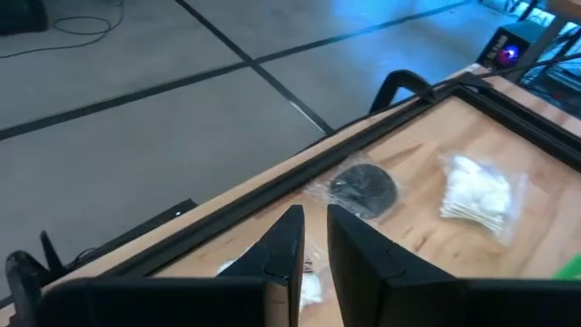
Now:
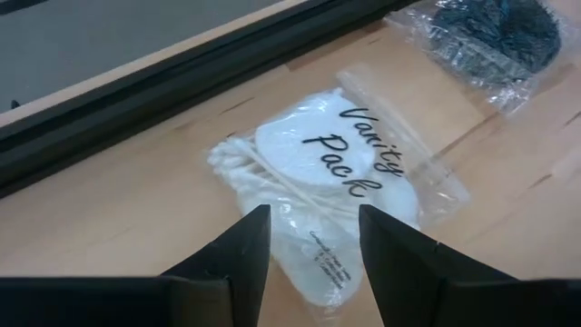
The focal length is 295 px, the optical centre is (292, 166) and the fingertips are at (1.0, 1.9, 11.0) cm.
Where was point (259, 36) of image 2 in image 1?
[242, 204]
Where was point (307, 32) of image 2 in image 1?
[264, 200]
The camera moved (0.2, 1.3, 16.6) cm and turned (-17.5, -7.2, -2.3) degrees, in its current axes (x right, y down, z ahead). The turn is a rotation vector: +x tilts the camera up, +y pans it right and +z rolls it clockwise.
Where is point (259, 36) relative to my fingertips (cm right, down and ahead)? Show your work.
Match in image 1: (242, 204)
Lens distortion: small
Without the rotation = (242, 204) rotated by (17.5, 7.2, 2.3) degrees = (280, 112)
Shift in y = 112 - 36 = 76 px
Pixels from centre = 112 - 166 = -54 px
Depth = (focal length * move down - pixels from centre * move ahead) / shift = (295 * 1.3 - (-54) * 16.6) / 76 = (383.5 - (-896.4)) / 76 = 1279.9 / 76 = 16.8 cm
Right of the camera = (x - centre x) * depth / focal length = (259 - 292) * 16.8 / 295 = -1.9 cm
Down from the camera = (y - centre y) * depth / focal length = (36 - 166) * 16.8 / 295 = -7.4 cm
From the fingertips = (right, down, depth) - fingertips = (-1.9, -7.4, 16.8) - (1.0, 1.9, 11.0) = (-2.9, -9.3, 5.8) cm
If I closed now, would that point be between the fingertips? no
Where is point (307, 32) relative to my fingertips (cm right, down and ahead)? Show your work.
Match in image 1: (264, 200)
Lens distortion: small
Without the rotation = (264, 200) rotated by (17.5, 7.2, 2.3) degrees = (302, 109)
Shift in y = 109 - 32 = 77 px
Pixels from centre = 109 - 166 = -57 px
Depth = (focal length * move down - pixels from centre * move ahead) / shift = (295 * 1.3 - (-57) * 16.6) / 77 = (383.5 - (-946.2)) / 77 = 1329.7 / 77 = 17.3 cm
Right of the camera = (x - centre x) * depth / focal length = (307 - 292) * 17.3 / 295 = 0.9 cm
Down from the camera = (y - centre y) * depth / focal length = (32 - 166) * 17.3 / 295 = -7.9 cm
From the fingertips = (right, down, depth) - fingertips = (0.9, -7.9, 17.3) - (1.0, 1.9, 11.0) = (-0.1, -9.8, 6.3) cm
If I closed now, would that point be between the fingertips? no
